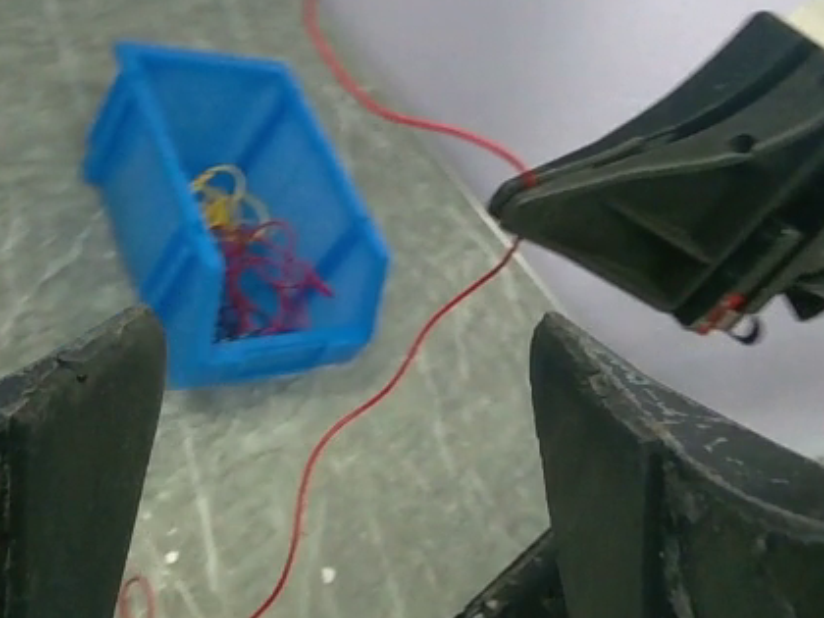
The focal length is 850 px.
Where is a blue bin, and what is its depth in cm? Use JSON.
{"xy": [201, 110], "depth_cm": 68.2}
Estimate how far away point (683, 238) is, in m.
0.287
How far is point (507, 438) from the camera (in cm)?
72.8
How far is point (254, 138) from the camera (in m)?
0.720
